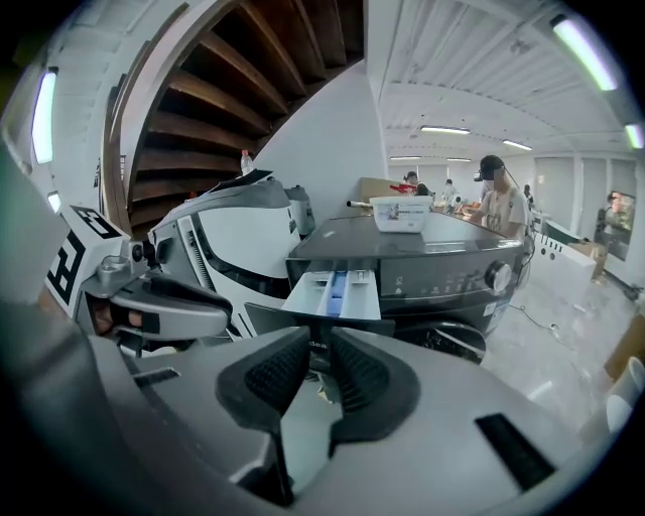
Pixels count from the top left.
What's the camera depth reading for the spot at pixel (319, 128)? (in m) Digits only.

1.29

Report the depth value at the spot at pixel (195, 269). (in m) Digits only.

0.49

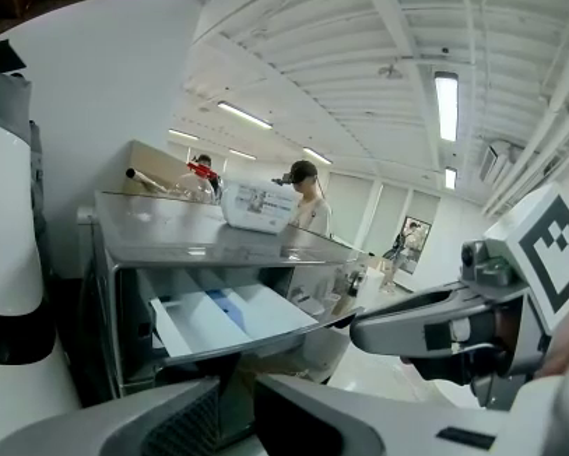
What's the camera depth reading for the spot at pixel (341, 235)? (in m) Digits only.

5.79

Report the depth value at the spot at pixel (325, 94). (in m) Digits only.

2.92

